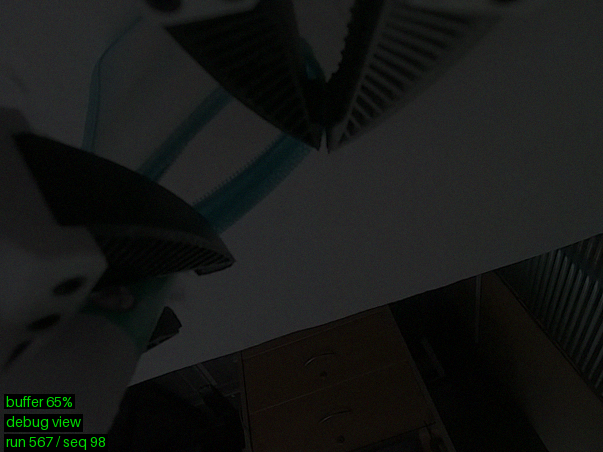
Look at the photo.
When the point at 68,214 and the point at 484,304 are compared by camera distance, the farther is the point at 484,304.
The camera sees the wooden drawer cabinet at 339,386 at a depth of one hundred fifty-seven centimetres.
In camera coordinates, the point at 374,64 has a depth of ten centimetres.
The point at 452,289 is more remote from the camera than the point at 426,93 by one hundred eighty-two centimetres.
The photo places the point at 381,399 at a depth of one hundred fifty centimetres.
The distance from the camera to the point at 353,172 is forty-eight centimetres.
